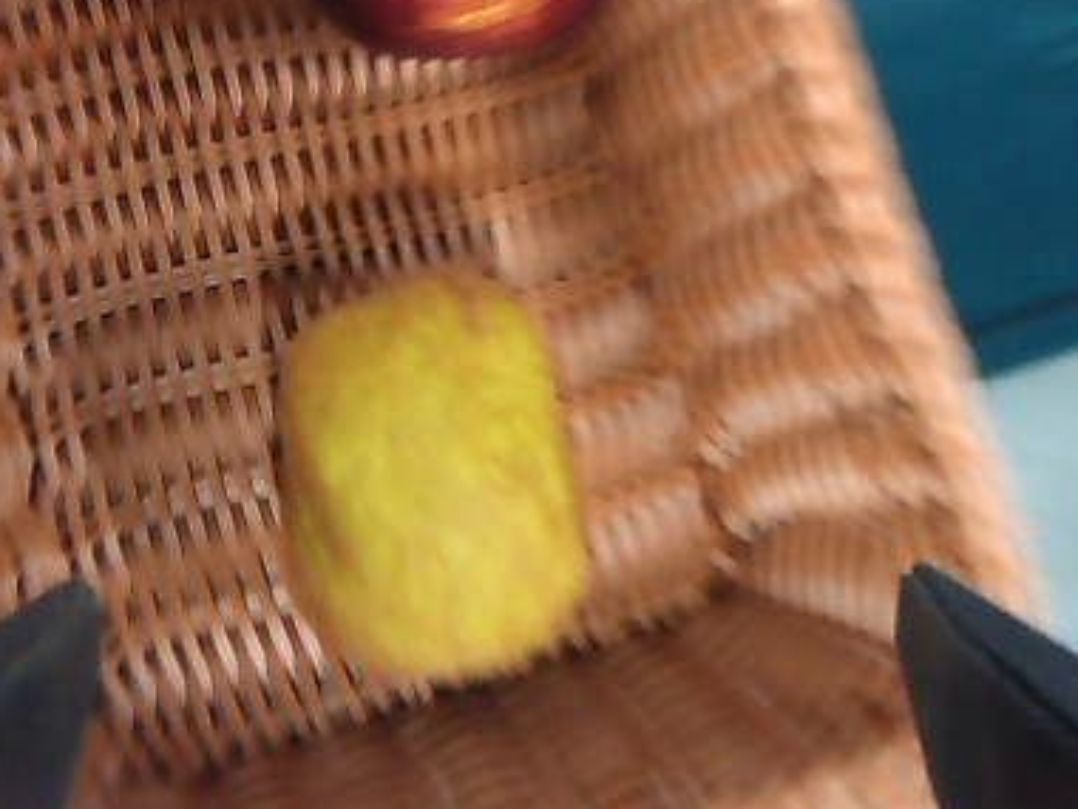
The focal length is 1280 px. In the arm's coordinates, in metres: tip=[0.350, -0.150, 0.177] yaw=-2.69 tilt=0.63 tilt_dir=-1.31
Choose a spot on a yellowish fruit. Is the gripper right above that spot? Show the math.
Yellowish fruit: pixel (426, 469)
Going straight down, the gripper lands at: (438, 623)
Gap right in the image ≈ -0.003 m
Gap up in the image ≈ 0.025 m
Image right, in the arm's axes = (cos(yaw), sin(yaw)) = (cos(-2.69), sin(-2.69)) = (-0.900, -0.436)
Image up, in the arm's axes = (-sin(yaw), cos(yaw)) = (0.436, -0.900)
Move = gap right · image right + gap up · image up = -0.003 · (-0.900, -0.436) + 0.025 · (0.436, -0.900) = (0.014, -0.021) m
Goal = tip + move = (0.350, -0.150) + (0.014, -0.021) = (0.364, -0.171) m
Length of the move = √(0.014² + (-0.021)²) = 0.025 m
Lined up (within 0.02 m)? 0.025 ≥ 0.02, so no
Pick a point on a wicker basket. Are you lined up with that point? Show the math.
Wicker basket: pixel (710, 327)
Going straight down, the gripper lands at: (438, 623)
Gap right in the image ≈ 0.057 m
Gap up in the image ≈ 0.058 m
Image right, in the arm's axes = (cos(yaw), sin(yaw)) = (cos(-2.69), sin(-2.69)) = (-0.900, -0.436)
Image up, in the arm's axes = (-sin(yaw), cos(yaw)) = (0.436, -0.900)
Move = gap right · image right + gap up · image up = 0.057 · (-0.900, -0.436) + 0.058 · (0.436, -0.900) = (-0.026, -0.077) m
Goal = tip + move = (0.350, -0.150) + (-0.026, -0.077) = (0.324, -0.227) m
Length of the move = √((-0.026)² + (-0.077)²) = 0.081 m
Lined up (within 0.02 m)? 0.081 ≥ 0.02, so no
